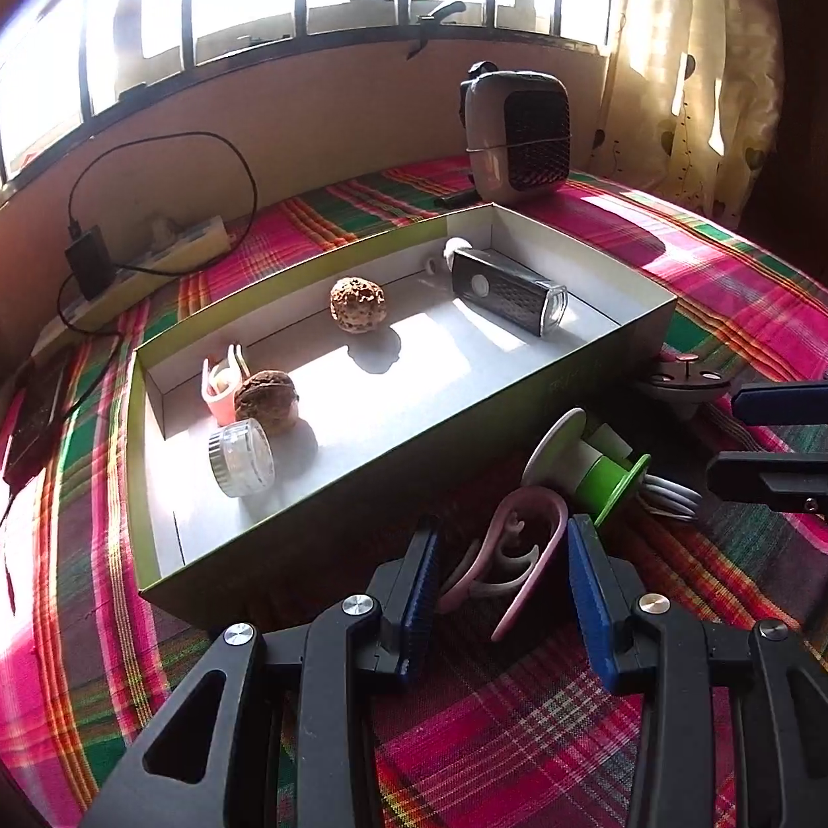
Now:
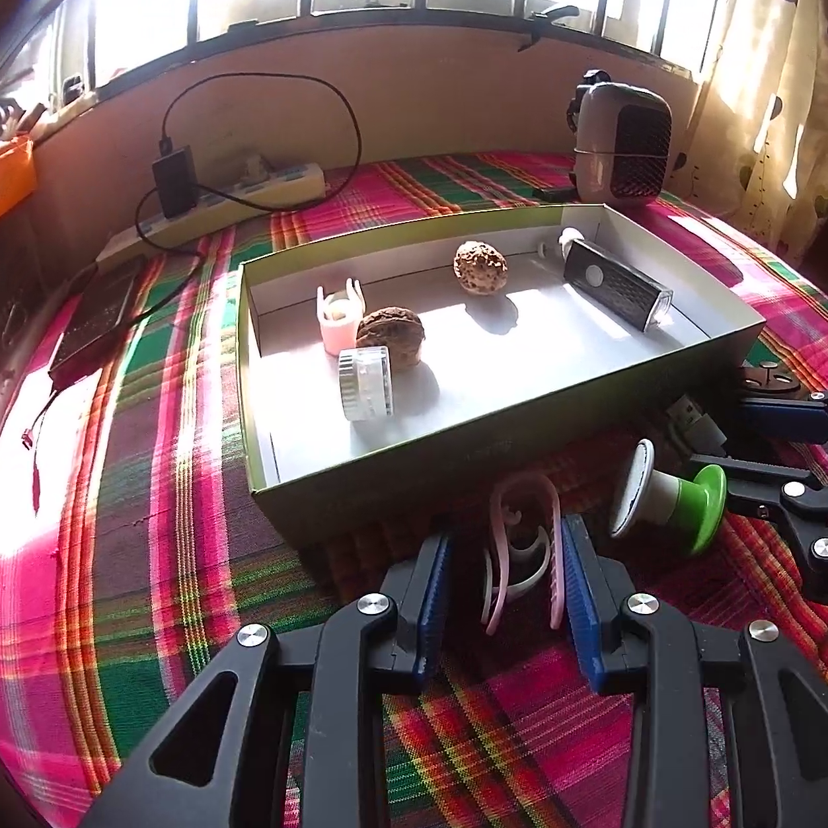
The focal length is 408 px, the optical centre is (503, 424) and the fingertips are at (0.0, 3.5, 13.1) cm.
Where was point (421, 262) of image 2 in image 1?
[304, 308]
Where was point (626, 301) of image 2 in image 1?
[515, 306]
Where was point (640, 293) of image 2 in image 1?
[528, 296]
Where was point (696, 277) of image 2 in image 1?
[599, 262]
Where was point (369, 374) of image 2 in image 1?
[236, 452]
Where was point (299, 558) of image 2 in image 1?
[208, 637]
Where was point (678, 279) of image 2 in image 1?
[580, 268]
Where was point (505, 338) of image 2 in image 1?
[386, 376]
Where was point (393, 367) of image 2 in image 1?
[269, 434]
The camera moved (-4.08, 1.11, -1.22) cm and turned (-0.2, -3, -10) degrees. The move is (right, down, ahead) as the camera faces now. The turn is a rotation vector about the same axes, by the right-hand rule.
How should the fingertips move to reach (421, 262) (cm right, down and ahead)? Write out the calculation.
Same point in image 1: (304, 308)
Lens distortion: too large to triangulate
Depth by eye ≈ 22.5 cm
Right of the camera ≈ -4.8 cm
Down from the camera ≈ -9.6 cm
Offset = (right, down, depth) - fingertips = (-4.8, -9.6, 22.5) - (0.0, 3.5, 13.1) = (-4.8, -13.1, 9.4) cm
Would the fingertips close on that exact spot? no
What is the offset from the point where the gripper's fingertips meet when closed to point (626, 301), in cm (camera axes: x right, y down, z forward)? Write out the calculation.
Same point in image 1: (515, 306)
Lens distortion: too large to triangulate
Depth by eye ≈ 21.2 cm
Right of the camera ≈ 6.8 cm
Down from the camera ≈ -6.8 cm
Offset = (right, down, depth) - fingertips = (6.8, -6.8, 21.2) - (0.0, 3.5, 13.1) = (6.8, -10.3, 8.1) cm
Would the fingertips close on that exact spot? no
